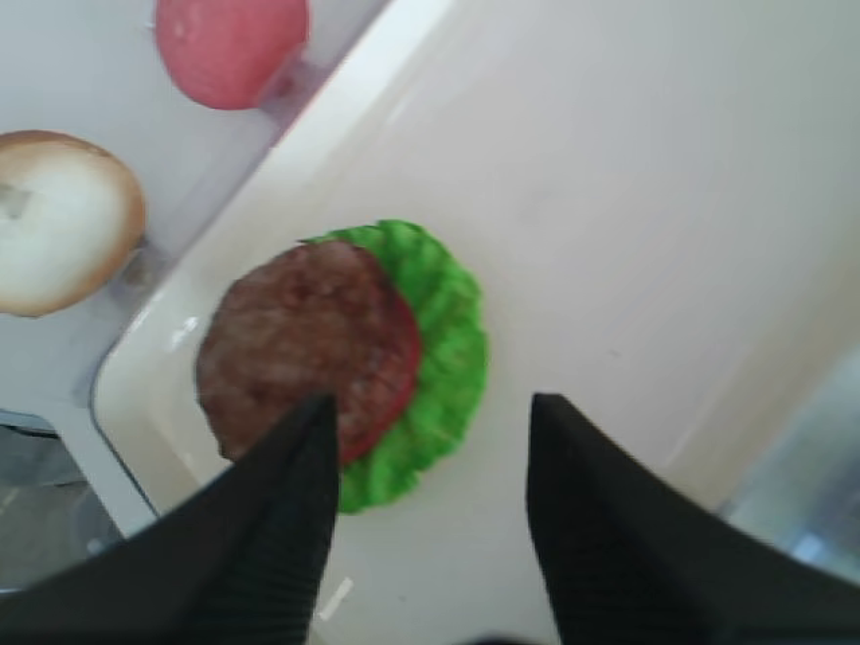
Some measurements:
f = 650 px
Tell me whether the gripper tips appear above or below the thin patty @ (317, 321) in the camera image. below
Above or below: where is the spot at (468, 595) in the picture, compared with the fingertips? below
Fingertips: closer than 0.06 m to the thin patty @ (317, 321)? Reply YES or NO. NO
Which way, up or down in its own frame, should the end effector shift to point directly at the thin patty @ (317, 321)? down
